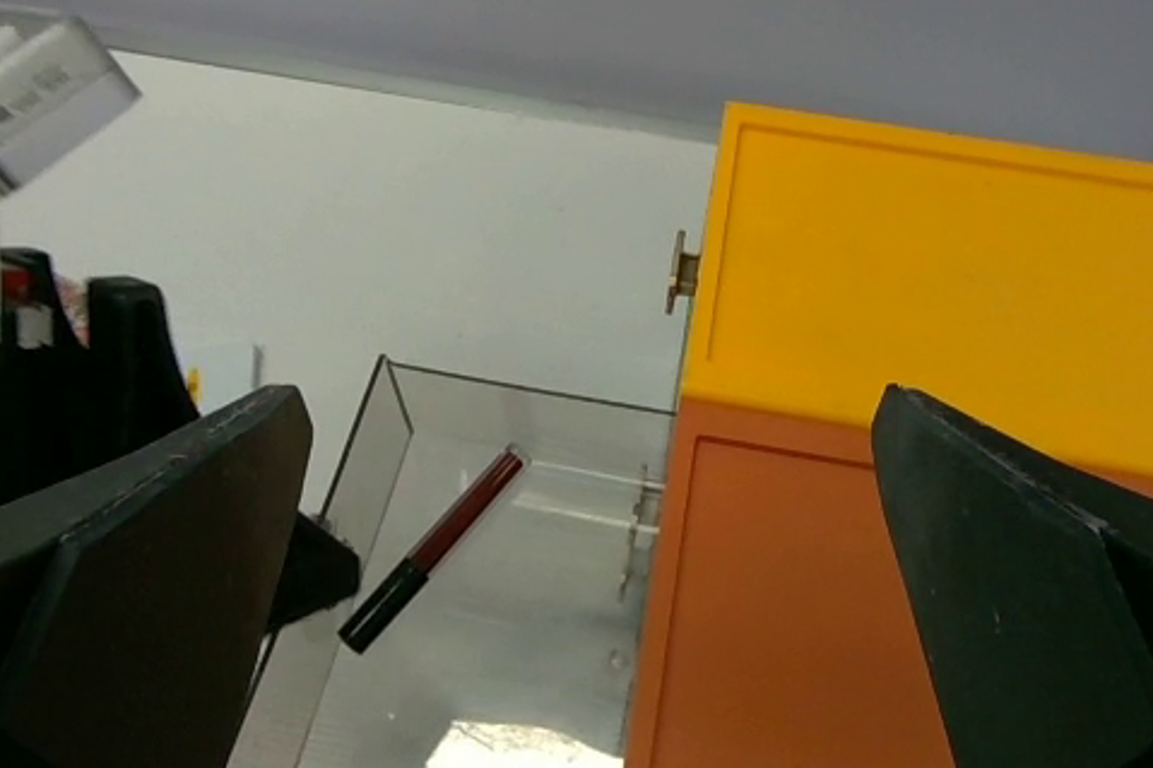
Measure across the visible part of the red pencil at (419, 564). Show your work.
True size ≈ 10.1 cm
Opposite edges: (347, 646), (517, 456)
Size in pixels = √((517 - 347)² + (646 - 456)²) = 255 px
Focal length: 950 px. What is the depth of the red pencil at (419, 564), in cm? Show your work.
Depth = focal length × true size / size in pixels = 950 × 10.1 / 255 = 37.6 cm
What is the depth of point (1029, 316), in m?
0.384
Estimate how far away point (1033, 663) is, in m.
0.094
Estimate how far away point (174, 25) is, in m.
0.825
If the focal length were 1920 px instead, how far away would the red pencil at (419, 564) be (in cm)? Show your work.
Depth = focal length × true size / size in pixels = 1920 × 10.1 / 255 = 76.0 cm
